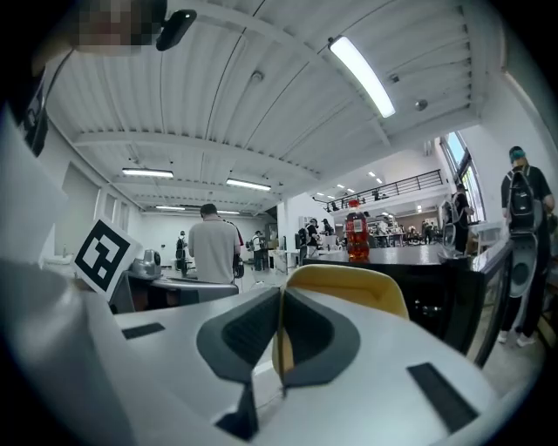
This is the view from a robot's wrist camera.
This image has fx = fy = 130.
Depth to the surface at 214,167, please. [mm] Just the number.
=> 2756
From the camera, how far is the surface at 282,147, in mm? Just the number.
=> 2314
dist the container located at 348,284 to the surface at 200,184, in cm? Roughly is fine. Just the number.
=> 422
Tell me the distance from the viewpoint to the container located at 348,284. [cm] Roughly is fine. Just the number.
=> 12
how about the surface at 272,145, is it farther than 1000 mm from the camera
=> Yes
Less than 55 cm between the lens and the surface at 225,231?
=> No
